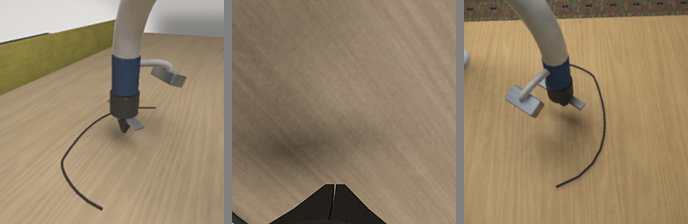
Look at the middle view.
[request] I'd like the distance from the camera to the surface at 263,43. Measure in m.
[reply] Estimated at 0.133 m.
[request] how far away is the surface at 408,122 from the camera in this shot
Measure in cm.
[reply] It's about 14.5 cm away.
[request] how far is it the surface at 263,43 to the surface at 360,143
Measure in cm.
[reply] Somewhere around 8.9 cm.
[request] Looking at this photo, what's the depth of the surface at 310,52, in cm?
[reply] Depth: 13.3 cm.
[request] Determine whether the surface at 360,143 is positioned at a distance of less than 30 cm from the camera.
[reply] yes
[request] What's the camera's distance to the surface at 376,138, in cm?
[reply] About 15.1 cm from the camera.
